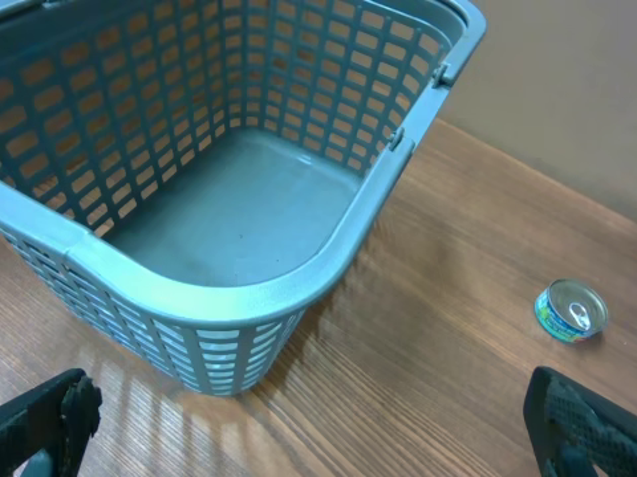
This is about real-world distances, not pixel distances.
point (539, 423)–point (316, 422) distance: 36.6 centimetres.
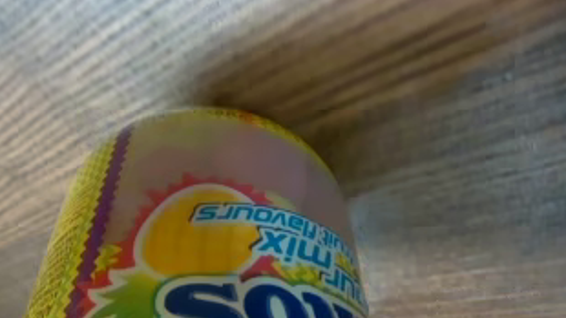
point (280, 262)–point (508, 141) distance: 5.1 centimetres.
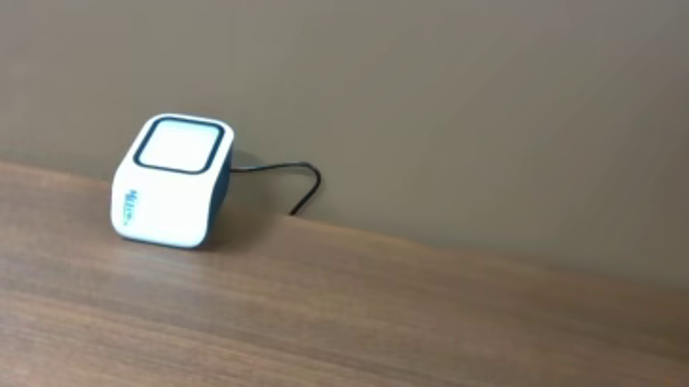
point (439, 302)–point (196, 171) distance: 24.2 centimetres.
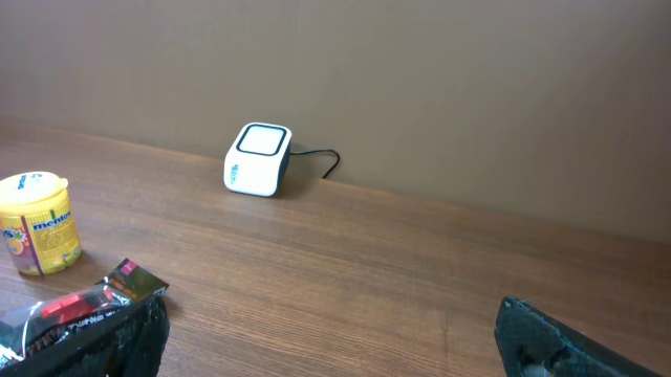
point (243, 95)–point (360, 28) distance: 24.3 centimetres.
